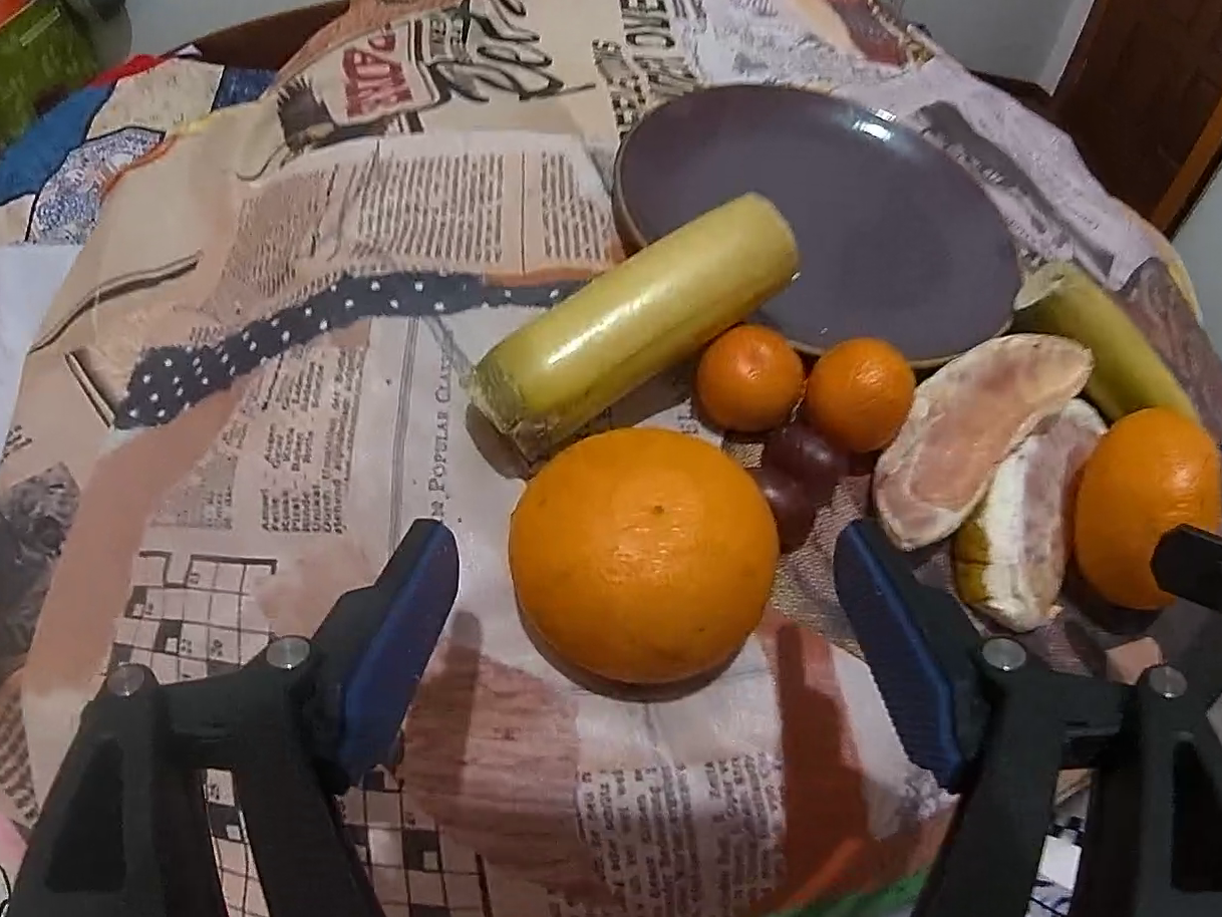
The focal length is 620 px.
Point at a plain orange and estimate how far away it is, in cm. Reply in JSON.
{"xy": [644, 539], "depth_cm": 12.2}
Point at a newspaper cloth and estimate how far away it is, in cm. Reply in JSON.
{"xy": [326, 282], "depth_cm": 20.5}
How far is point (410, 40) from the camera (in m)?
0.364
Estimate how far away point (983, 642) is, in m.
0.074
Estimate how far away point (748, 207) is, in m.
0.191
